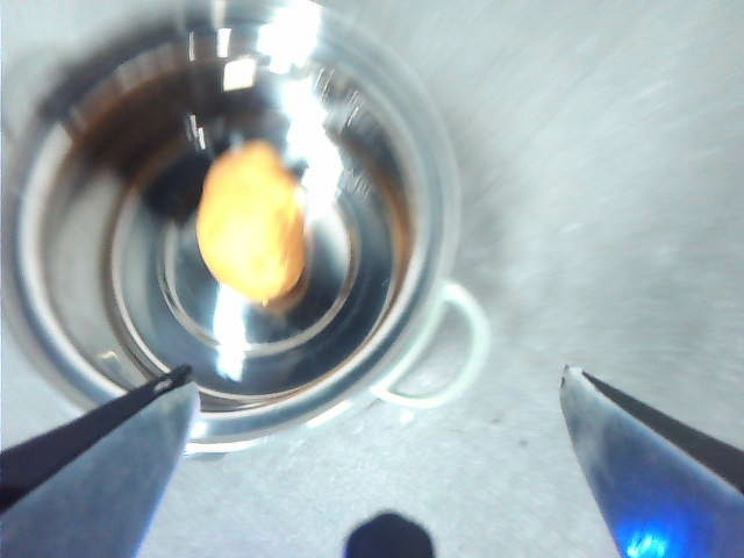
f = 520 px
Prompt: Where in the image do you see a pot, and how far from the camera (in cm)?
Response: (x=433, y=174), 28 centimetres

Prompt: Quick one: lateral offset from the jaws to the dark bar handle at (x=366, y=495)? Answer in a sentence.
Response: No dark bar handle in view, so I can't say.

